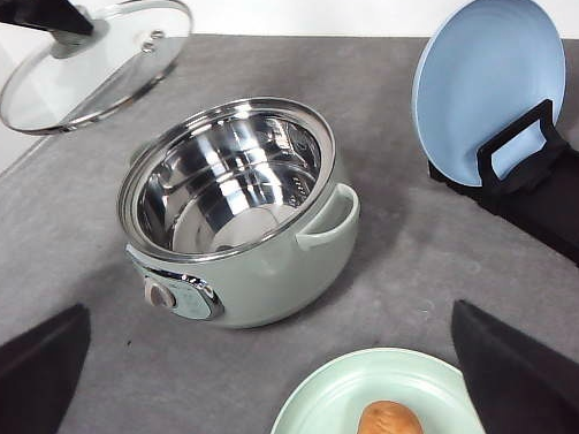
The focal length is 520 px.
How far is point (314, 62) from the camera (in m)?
0.884
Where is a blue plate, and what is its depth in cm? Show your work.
Location: (493, 62)
Edge pixels: (420, 138), (554, 25)
Size in pixels = √((554 - 420)² + (138 - 25)²) = 175 px
Physical size ≈ 19.1 cm
Depth = focal length · physical size / size in pixels = 520 · 19.1 / 175 = 56.8 cm
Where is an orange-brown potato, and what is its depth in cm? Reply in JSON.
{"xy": [390, 431], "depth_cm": 39.4}
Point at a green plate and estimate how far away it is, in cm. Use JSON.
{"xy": [313, 432], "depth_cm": 45.5}
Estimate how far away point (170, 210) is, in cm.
60.6
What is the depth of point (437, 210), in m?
0.593
